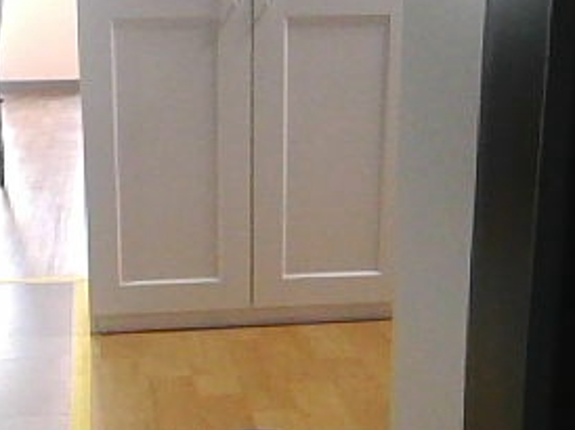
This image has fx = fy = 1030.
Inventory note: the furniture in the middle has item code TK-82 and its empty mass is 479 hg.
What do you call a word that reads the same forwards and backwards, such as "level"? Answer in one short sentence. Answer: It is called a palindrome.
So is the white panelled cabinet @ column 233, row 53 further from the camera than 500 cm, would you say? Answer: No
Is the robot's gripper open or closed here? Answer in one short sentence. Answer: It can't be told, because no gripper fingers can be clearly made out in the photo.
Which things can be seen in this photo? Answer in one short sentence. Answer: A white two-door panelled cabinet, a wood-look floor, a plain pale grey upright panel and a dark upright strip are in view.
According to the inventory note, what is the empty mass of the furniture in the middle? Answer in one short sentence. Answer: Its empty mass is 479 hg.
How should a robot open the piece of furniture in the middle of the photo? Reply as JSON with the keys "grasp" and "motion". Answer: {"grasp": "hold one of the handles near the top centre", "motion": "pull gently outwards, following the swing of the hinge"}
